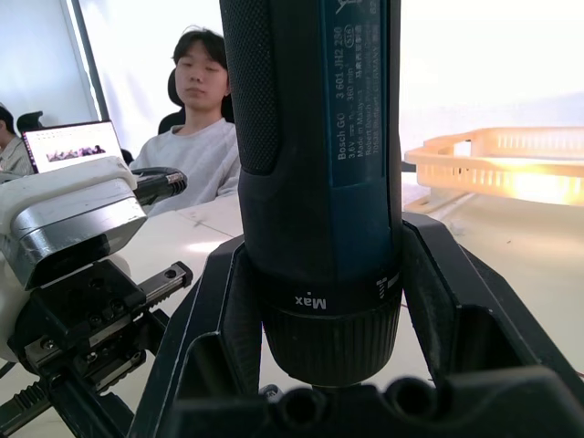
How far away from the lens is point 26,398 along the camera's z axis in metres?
0.148

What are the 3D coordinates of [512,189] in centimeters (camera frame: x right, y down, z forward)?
(23.1, -3.0, 36.9)

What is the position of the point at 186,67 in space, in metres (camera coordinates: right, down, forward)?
(-0.289, -0.407, 0.945)

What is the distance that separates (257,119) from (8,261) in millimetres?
108

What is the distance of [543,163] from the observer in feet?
1.094

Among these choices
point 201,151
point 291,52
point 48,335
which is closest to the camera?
point 291,52

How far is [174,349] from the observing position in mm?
60

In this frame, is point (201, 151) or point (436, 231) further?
point (201, 151)

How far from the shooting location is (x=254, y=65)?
0.065m

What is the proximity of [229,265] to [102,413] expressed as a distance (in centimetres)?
9.0

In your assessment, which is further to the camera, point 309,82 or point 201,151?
point 201,151

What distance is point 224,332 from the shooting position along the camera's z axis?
6.1 centimetres

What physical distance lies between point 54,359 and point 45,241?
57 millimetres

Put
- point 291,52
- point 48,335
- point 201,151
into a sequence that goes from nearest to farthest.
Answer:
point 291,52, point 48,335, point 201,151

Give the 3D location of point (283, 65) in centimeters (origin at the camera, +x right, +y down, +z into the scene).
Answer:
(-0.2, -2.7, 6.2)

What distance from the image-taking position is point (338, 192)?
0.068m

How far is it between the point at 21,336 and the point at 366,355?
13.7 cm

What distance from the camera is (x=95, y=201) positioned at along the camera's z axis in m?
0.116

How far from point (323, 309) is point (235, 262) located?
0.073 ft

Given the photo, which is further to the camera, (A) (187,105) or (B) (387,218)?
(A) (187,105)

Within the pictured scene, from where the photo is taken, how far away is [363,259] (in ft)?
0.245

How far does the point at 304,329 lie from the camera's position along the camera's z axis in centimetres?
8.2

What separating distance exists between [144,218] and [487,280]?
11.2 cm
